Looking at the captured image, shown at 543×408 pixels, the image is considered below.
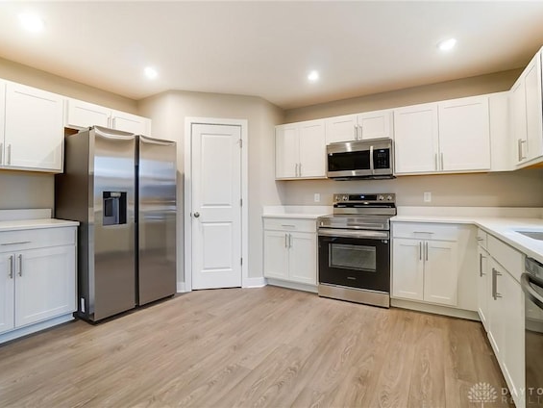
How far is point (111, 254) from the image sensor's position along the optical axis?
2587 mm

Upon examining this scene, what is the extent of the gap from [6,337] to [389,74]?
4282mm

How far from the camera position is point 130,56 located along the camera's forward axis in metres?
2.58

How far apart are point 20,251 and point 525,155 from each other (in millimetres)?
4132

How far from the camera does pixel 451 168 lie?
113 inches

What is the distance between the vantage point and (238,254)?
3.53m

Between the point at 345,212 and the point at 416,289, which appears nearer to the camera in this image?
the point at 416,289

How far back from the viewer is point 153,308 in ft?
9.31

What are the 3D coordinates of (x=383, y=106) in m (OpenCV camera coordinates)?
(1.42, -1.23, 3.49)

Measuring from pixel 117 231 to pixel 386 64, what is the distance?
313 centimetres

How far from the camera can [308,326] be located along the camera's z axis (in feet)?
8.05

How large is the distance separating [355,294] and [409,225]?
93cm

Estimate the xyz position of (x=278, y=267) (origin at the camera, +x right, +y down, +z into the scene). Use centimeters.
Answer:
(8, 81, 351)

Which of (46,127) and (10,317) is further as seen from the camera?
(46,127)

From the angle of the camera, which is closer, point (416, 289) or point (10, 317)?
point (10, 317)

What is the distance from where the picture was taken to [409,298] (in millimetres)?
2767

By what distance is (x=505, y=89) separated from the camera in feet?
9.54

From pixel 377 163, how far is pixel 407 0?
1.57m

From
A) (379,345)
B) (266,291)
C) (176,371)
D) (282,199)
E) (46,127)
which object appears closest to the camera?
(176,371)

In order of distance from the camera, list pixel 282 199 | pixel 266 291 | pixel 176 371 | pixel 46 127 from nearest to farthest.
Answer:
pixel 176 371, pixel 46 127, pixel 266 291, pixel 282 199

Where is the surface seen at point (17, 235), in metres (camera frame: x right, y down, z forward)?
(-2.03, 0.25, 2.17)

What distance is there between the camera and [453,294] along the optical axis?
2.58 metres

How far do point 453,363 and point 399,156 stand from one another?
6.68ft
